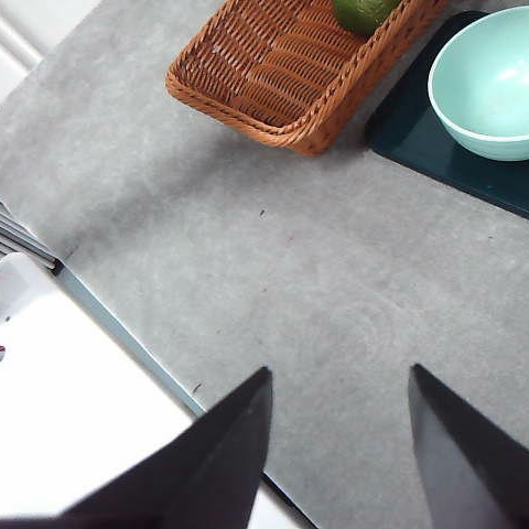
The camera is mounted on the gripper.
### What distance separates the bowl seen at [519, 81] from the camera? Reply in plain English.
The bowl appears at a camera distance of 39.4 cm.

### Test item: indicate whether the bowl is located left or right of the gripper. Reply in plain English.
In the photo, the bowl is found to the right of the gripper.

### Vertically, in the gripper's view, how far is the bowl from the jaws' center line? Reply in plain English.
In tool coordinates, the vertical delta from the gripper's pointing axis to the bowl is 6.4 cm up.

